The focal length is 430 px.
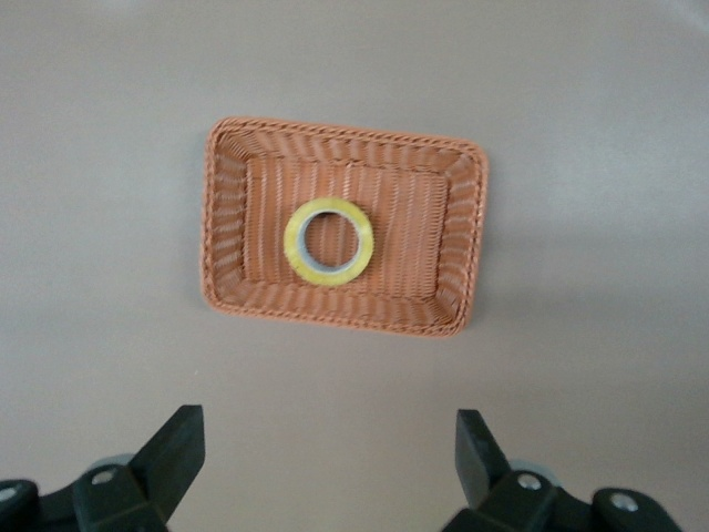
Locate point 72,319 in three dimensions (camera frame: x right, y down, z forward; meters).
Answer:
(-0.422, 0.072, 0.629)

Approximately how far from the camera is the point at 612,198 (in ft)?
1.881

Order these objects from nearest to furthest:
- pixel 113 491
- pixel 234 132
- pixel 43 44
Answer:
pixel 113 491 < pixel 234 132 < pixel 43 44

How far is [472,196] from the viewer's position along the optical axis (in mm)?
533

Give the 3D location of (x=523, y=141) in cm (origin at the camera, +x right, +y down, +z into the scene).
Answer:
(22.0, -17.2, 56.8)

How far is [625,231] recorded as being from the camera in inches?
22.76

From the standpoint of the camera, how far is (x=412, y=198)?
23.06 inches

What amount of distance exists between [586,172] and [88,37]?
2.279 feet

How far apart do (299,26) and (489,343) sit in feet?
1.644

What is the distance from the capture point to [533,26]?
21.63 inches

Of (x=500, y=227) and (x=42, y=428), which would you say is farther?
(x=42, y=428)

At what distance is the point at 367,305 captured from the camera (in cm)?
59.3

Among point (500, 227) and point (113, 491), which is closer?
point (113, 491)

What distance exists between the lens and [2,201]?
23.96 inches

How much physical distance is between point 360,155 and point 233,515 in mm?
575

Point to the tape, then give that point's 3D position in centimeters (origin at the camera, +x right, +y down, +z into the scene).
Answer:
(328, 242), at (-4.1, -4.0, 59.9)

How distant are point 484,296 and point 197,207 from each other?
0.420m

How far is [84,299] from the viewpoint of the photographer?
0.624m
